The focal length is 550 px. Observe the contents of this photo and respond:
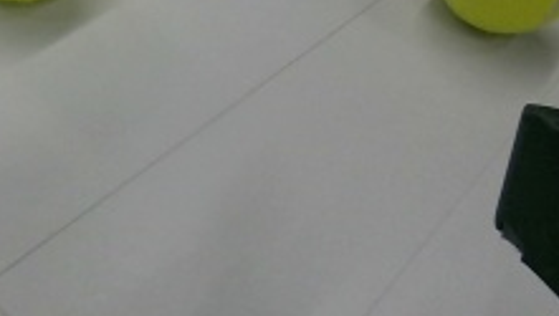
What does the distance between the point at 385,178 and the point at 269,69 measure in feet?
0.230

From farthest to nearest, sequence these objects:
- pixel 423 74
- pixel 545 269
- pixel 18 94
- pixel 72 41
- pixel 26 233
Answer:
pixel 423 74
pixel 72 41
pixel 18 94
pixel 26 233
pixel 545 269

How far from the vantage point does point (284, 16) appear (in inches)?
10.68

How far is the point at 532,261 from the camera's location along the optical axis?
9.2cm

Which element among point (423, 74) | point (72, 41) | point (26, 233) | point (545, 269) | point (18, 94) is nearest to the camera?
point (545, 269)

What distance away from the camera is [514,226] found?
0.095m

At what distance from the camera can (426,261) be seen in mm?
202

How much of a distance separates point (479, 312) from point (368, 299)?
1.53 inches

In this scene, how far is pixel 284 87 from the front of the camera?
0.791 feet

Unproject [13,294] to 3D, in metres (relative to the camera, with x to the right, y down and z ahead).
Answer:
(-0.082, 0.042, 0.159)

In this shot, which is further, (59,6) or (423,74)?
(423,74)

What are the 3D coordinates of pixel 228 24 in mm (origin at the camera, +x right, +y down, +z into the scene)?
(-25, -63, 259)

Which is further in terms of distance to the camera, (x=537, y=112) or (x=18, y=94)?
(x=18, y=94)

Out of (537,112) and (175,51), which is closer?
(537,112)

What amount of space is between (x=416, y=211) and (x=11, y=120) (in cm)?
15.8

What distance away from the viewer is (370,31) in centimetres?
27.8

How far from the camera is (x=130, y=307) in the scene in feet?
0.545

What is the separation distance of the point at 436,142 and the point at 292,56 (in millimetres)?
73

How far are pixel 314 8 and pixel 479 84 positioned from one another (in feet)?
0.281

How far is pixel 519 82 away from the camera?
0.278 metres

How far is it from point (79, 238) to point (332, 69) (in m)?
0.137

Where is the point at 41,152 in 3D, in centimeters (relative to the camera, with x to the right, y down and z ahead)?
(-8.8, -0.2, 19.3)

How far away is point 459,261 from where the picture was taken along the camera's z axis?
0.673 feet
